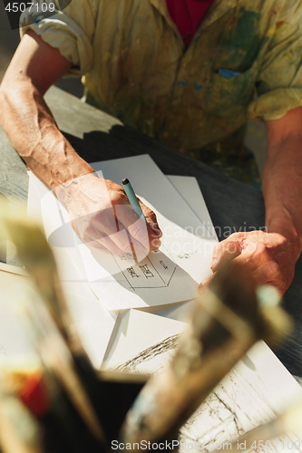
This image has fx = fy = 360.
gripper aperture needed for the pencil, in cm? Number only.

0.8

